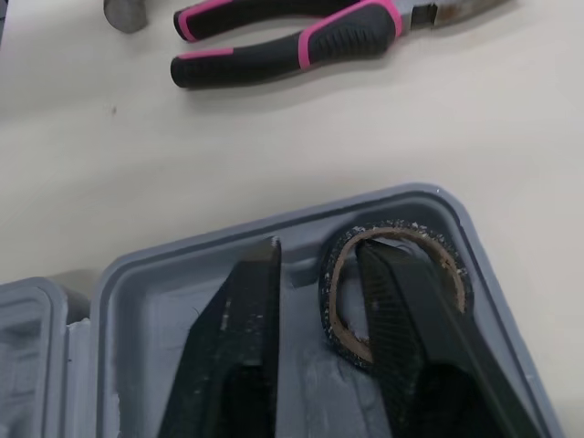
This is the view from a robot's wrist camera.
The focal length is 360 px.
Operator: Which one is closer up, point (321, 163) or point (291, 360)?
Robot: point (291, 360)
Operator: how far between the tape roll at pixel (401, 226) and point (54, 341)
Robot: approximately 4.6 inches
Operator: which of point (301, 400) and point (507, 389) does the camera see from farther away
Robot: point (301, 400)
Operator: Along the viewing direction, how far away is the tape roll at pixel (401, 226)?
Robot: approximately 4.1 inches
